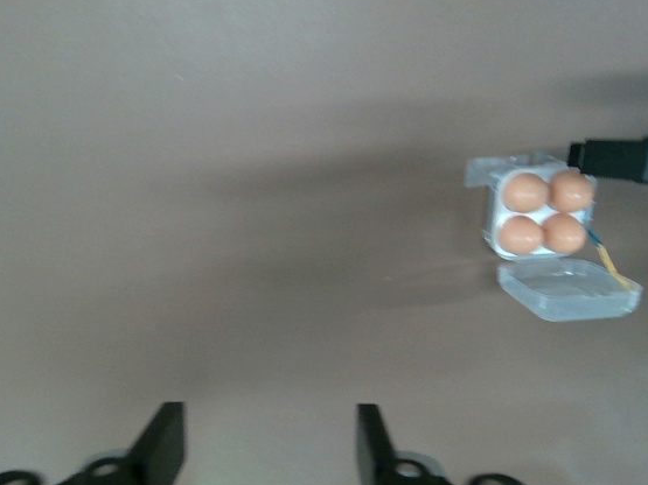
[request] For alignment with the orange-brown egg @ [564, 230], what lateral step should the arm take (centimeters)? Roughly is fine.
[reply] 29 right
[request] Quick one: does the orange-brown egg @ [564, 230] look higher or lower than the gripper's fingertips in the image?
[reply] higher
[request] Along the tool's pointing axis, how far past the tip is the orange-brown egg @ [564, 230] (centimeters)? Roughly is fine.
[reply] 31
